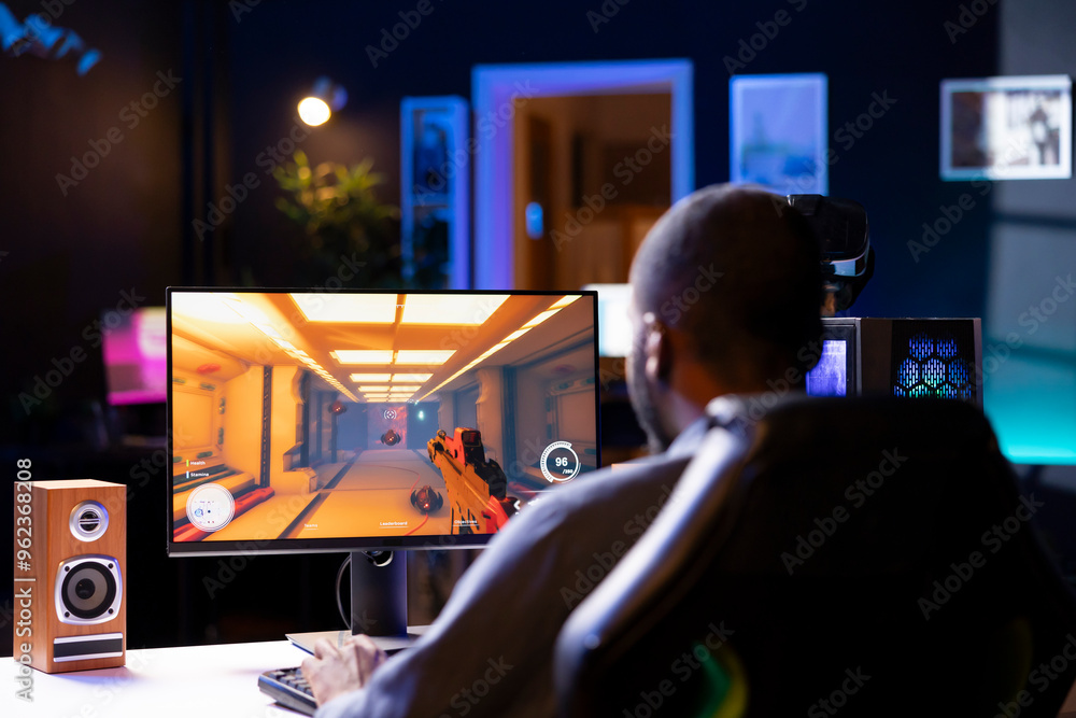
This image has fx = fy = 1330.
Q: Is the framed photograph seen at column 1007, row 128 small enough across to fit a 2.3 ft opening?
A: yes
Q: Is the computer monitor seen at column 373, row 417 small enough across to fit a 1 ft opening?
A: no
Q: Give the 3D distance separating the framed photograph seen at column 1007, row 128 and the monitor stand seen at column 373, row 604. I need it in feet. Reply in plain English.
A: 11.8 ft or so.
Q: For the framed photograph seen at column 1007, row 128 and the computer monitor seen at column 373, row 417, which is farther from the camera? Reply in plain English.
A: The framed photograph, by depth.
